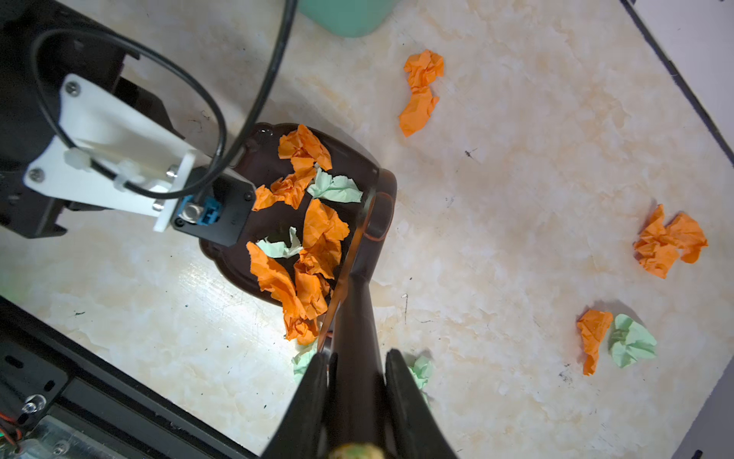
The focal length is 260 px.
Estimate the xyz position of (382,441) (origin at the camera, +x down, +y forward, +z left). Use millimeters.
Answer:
(51, 63, -7)

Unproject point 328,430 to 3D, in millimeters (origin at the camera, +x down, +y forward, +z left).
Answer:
(51, 66, 7)

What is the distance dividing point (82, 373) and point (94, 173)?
0.260 meters

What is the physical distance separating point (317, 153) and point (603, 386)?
1.663 feet

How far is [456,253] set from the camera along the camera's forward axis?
1.053ft

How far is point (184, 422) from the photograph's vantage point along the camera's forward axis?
27.4 centimetres

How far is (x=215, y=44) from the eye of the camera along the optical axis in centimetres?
26.0

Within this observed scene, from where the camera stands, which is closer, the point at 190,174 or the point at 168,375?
the point at 190,174

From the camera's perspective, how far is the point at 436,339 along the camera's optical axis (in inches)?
12.70

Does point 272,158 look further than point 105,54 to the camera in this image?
Yes

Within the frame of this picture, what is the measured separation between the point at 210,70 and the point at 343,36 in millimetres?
142

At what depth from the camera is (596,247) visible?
0.360 m

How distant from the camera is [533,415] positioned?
35.5 centimetres

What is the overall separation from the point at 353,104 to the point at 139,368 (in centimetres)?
34.5

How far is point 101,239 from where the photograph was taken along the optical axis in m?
0.252

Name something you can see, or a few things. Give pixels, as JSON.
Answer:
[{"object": "dark brown brush", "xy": [354, 314]}]

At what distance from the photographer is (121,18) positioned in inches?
9.64

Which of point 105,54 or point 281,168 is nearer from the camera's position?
point 105,54
